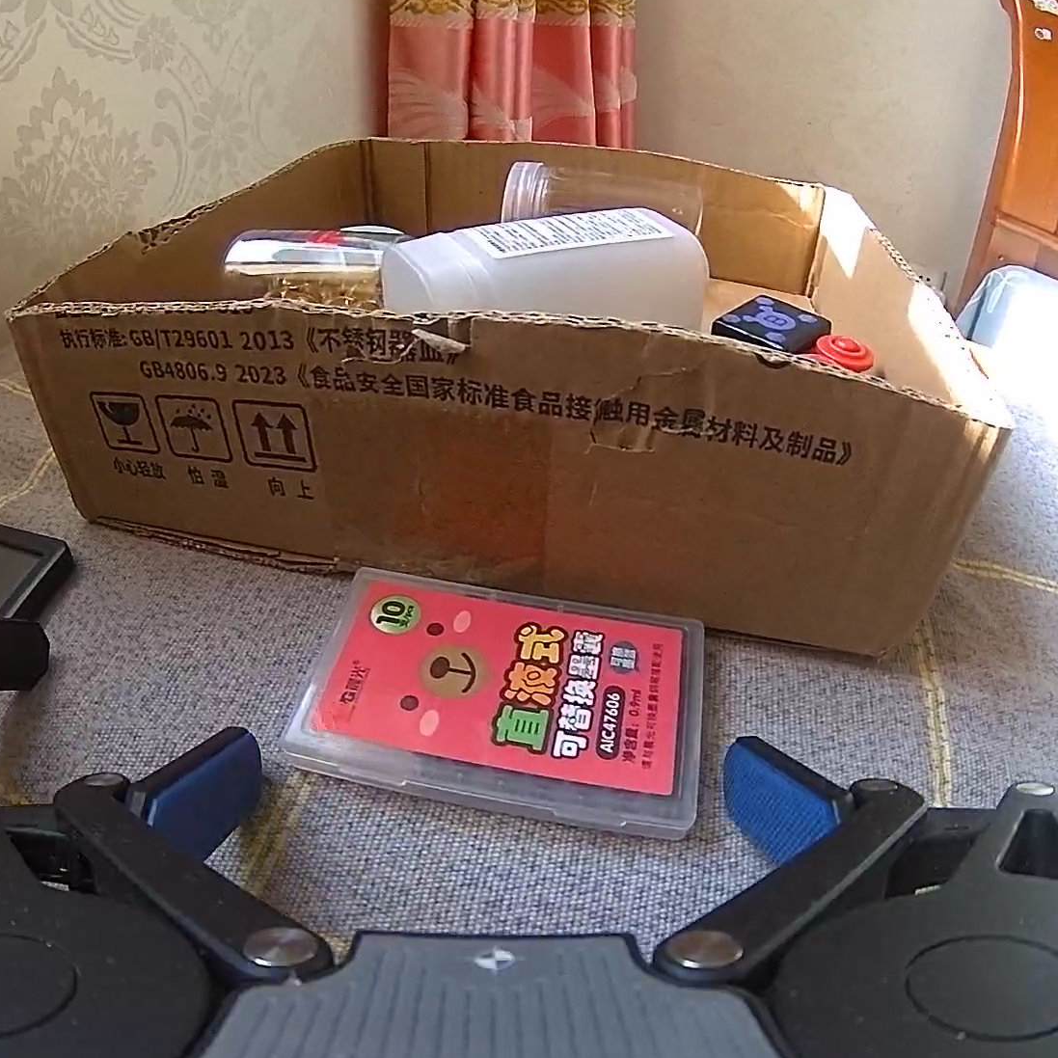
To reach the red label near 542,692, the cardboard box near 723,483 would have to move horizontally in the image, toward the left.
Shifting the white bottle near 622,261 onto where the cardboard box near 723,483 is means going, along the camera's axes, 0.015 m right, 0.063 m down and 0.029 m back.
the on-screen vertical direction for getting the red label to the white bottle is up
